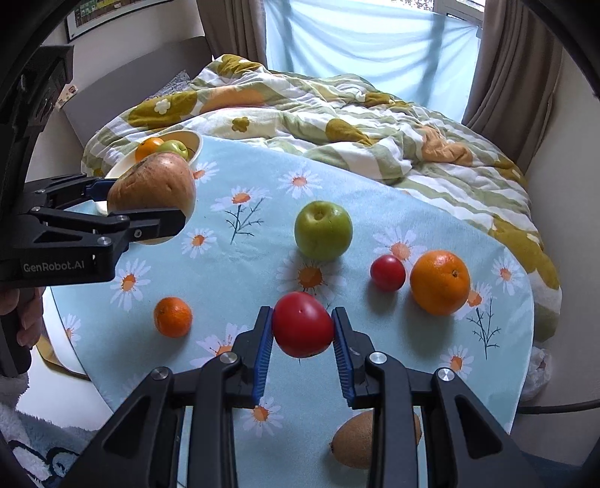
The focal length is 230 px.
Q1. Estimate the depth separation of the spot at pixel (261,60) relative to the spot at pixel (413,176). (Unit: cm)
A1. 49.7

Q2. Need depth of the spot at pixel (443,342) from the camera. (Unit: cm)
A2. 17.1

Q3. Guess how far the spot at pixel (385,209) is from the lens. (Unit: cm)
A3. 25.3

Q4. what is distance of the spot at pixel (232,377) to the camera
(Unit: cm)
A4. 7.1

